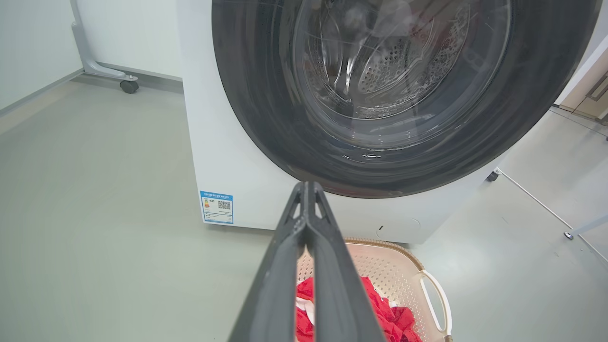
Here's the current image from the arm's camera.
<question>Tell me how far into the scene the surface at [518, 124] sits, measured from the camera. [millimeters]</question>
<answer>339 millimeters</answer>
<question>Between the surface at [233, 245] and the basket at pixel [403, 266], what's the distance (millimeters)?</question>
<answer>381 millimeters</answer>
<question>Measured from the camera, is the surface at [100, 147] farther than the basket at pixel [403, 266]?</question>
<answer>Yes</answer>
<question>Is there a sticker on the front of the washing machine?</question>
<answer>Yes, a blue and white sticker is on its lower left corner.</answer>
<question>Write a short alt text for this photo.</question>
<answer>A dark gripper points toward a white front-loading washing machine, with a basket of laundry on the floor below.</answer>
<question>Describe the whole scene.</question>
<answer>A white front-loading washing machine with a large dark-rimmed round door stands on a pale grey-green floor. In front of it is a light pinkish basket with holes, holding red and white fabric, partly hidden by a dark two-fingered gripper. Wheeled stand legs are visible near the edges of the room.</answer>
